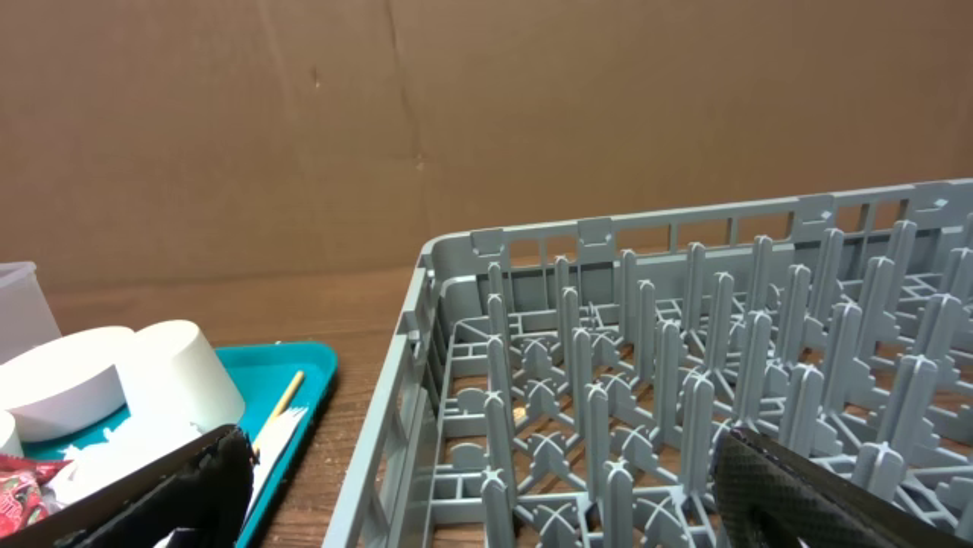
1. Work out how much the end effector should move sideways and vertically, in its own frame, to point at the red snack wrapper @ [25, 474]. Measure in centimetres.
You'd move 27.7cm left and 16.3cm down.
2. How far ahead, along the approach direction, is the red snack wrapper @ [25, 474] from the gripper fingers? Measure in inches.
Around 5.7in to go.
